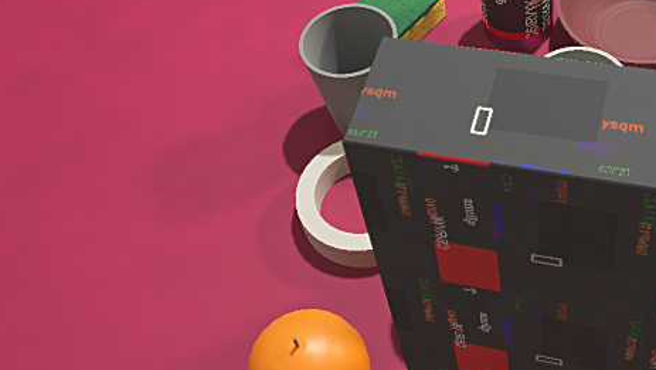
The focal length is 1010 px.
What's the length of the vector from the point at (602,92) to the box at pixel (587,251)? Report lengths in mm.
Answer:
67
Distance from the point at (234,92) to the cup at pixel (343,51)? Report lengths in mm.
Answer:
114
Compute the depth of the cup at pixel (343,51) in camera coordinates. Report lengths in mm.
Answer:
802
From the camera, how far is the box at pixel (587,251)? Report lengths in mm.
Answer:
409
Is the point at (234,92) located more distant from the camera compared to the point at (309,367)? Return a boolean.
Answer:
True
how far away is the point at (318,82) from the point at (400,102)
Report lengths in mm.
Answer:
357
How far off is the point at (408,33) from whoever took this picture? Report lengths in mm.
Answer:
838
What's the camera depth reading for the point at (318,82)? Report lengths in mm.
Answer:
757
